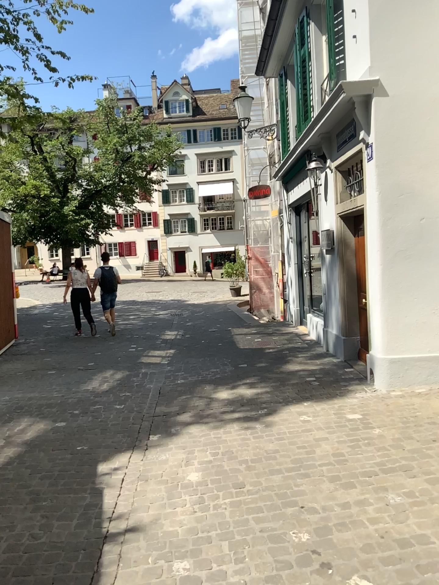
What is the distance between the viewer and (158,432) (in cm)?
416

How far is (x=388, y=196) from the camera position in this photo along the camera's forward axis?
15.8 ft

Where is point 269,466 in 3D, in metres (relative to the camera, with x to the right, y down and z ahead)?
(0.33, 1.18, 3.24)

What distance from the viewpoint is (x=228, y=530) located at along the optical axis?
8.32 feet

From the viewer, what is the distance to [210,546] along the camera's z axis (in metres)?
2.42

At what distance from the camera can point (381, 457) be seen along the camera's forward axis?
10.5 ft

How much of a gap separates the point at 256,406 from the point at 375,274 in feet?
5.90

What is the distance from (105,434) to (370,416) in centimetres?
226

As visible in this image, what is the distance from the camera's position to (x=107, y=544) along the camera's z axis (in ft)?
8.36

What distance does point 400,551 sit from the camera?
87.8 inches

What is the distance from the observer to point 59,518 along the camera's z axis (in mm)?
2811

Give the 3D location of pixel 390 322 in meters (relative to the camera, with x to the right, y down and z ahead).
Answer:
(1.71, 0.31, 4.83)

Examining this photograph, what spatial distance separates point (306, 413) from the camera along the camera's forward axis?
13.9 feet

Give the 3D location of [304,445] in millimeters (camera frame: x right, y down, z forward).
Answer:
(611, 1131, 3520)

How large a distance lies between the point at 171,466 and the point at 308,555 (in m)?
1.38

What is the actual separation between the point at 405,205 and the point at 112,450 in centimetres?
354
